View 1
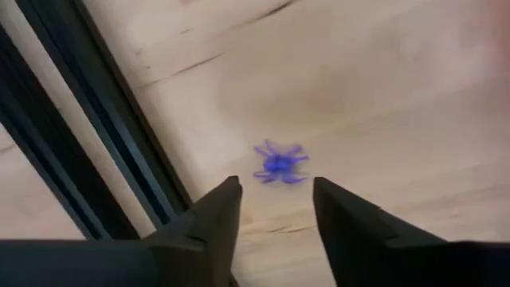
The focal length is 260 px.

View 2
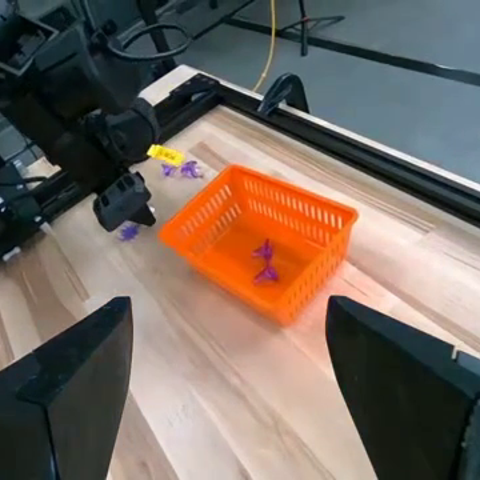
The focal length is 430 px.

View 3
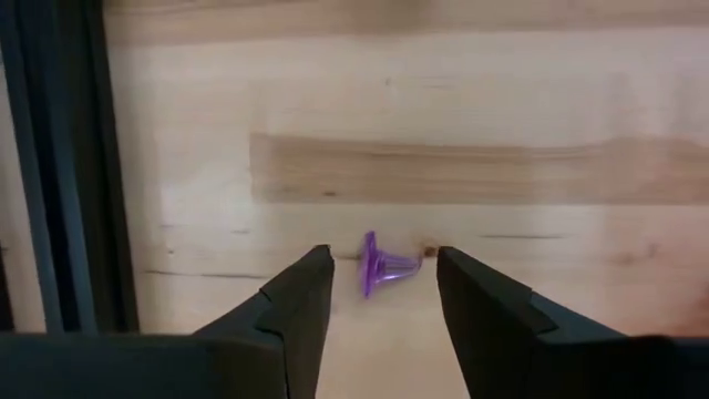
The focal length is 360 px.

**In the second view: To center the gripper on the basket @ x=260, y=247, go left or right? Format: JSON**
{"value": "right"}

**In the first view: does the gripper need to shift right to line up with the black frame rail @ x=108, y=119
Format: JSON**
{"value": false}

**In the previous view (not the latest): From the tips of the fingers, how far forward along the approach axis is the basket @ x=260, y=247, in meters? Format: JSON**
{"value_m": 0.307}

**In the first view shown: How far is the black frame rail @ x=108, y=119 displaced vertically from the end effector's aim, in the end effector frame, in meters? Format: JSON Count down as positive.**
{"down_m": -0.021}

